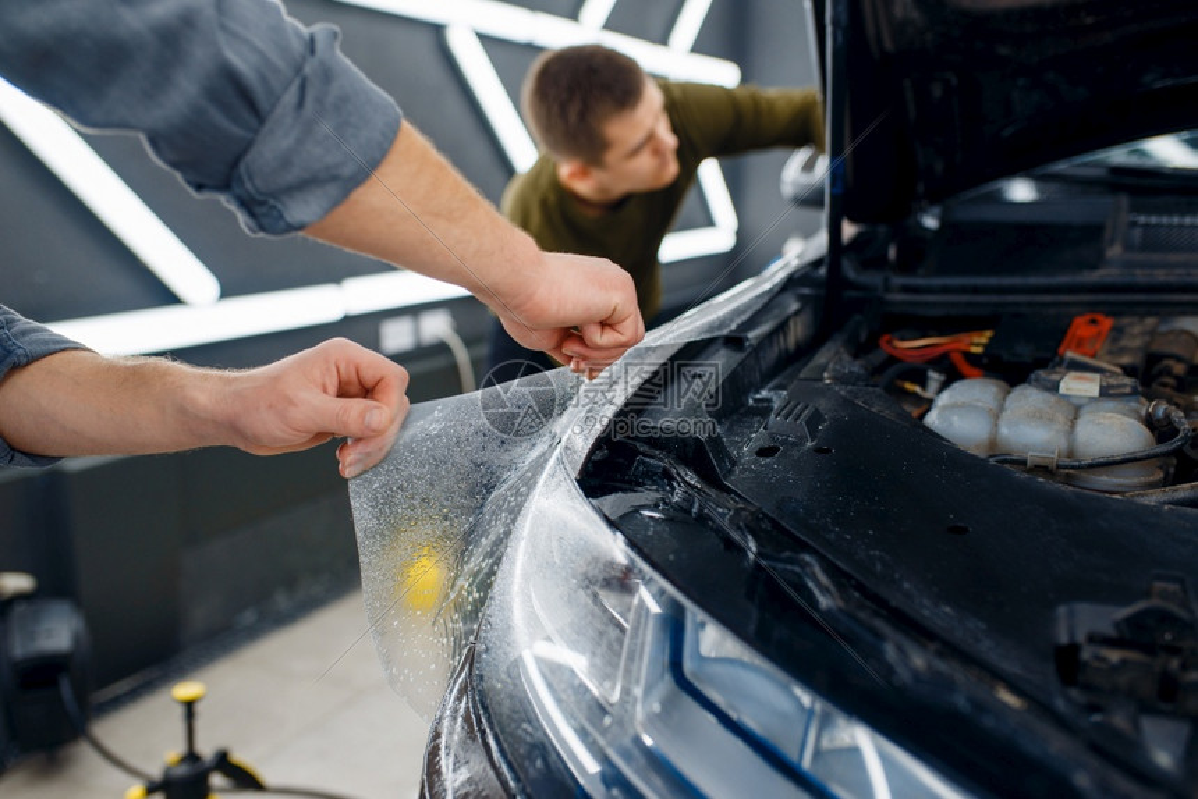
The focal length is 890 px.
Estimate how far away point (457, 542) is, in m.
0.835
